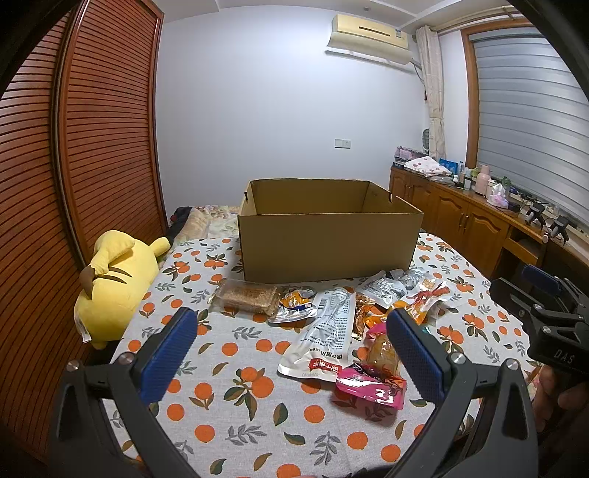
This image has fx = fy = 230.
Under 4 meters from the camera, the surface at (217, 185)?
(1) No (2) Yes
2
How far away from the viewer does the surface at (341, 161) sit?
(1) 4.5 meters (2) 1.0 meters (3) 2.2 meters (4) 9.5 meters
3
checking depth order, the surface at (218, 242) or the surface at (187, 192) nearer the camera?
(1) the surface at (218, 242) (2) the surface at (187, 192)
1
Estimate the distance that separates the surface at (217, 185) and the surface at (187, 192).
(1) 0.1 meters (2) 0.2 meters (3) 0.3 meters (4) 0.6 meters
3
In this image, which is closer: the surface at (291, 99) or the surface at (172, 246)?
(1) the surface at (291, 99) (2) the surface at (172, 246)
2
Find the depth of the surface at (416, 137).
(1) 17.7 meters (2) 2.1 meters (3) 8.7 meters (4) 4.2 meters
2
